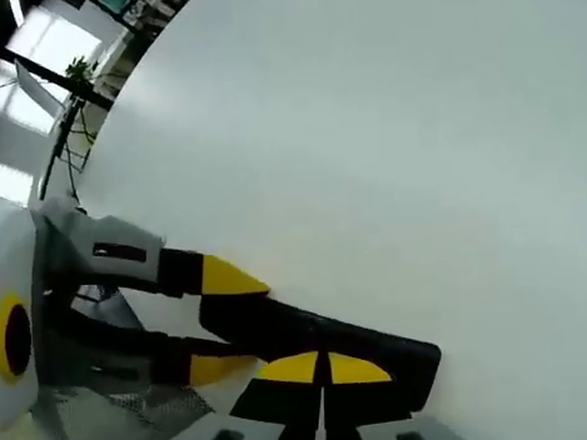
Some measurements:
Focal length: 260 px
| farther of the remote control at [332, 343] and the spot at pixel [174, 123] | the spot at pixel [174, 123] |
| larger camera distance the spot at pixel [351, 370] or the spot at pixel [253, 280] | the spot at pixel [253, 280] |
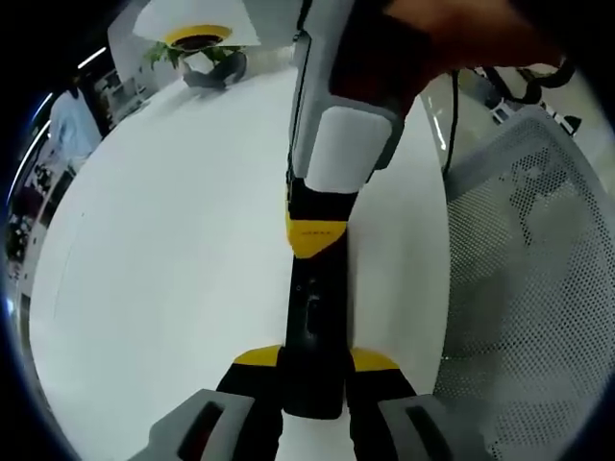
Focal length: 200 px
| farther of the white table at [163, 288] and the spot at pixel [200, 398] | the white table at [163, 288] |
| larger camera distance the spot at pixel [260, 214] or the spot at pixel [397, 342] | the spot at pixel [260, 214] |
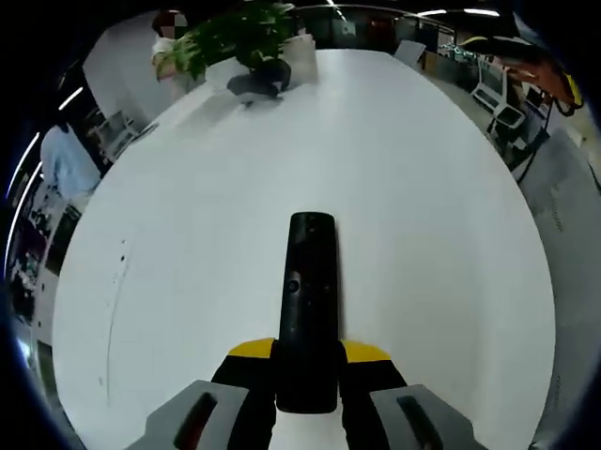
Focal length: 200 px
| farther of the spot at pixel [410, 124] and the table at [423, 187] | the spot at pixel [410, 124] |
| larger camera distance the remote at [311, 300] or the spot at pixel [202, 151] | the spot at pixel [202, 151] |
